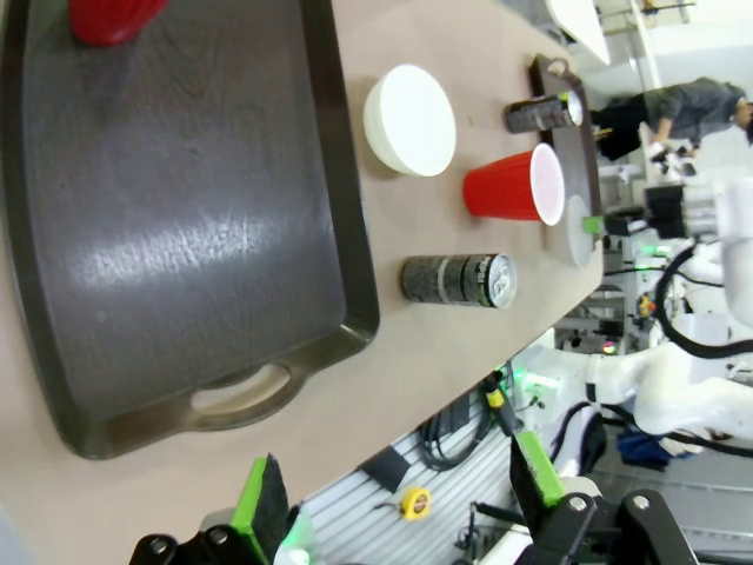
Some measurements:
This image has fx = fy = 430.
**Does the can near x=482, y=281 measure narrower than 20 millimetres?**
no

**With the red cup near x=521, y=187 as reference, answer right or left: where is the white bowl near x=408, y=118 in the image?**
left

**To get to the red cup near x=521, y=187, what vertical direction in the photo does the can near x=482, y=281 need to move in?**
up

**To reach the can near x=482, y=281 in this image, which way should the white bowl near x=408, y=118 go vertically?**
down

